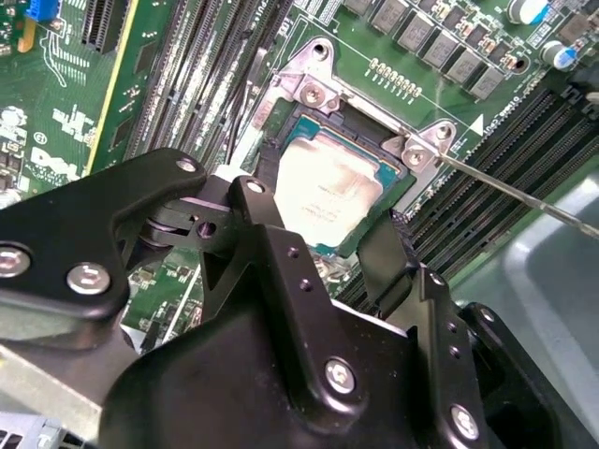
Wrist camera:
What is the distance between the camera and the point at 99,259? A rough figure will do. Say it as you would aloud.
Sixty-five millimetres.
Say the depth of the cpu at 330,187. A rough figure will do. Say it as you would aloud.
One hundred forty-nine millimetres.
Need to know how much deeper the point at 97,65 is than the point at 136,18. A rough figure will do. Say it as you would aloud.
Thirty-eight millimetres.
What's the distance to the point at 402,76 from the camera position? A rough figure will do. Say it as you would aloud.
One hundred thirty-one millimetres.
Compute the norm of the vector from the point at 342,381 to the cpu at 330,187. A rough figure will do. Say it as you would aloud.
Ninety-seven millimetres.
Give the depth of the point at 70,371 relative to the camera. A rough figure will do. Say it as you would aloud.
Fifty-six millimetres.
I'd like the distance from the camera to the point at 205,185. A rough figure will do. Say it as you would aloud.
One hundred twelve millimetres.
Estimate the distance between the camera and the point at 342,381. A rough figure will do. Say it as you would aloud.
Sixty-one millimetres.
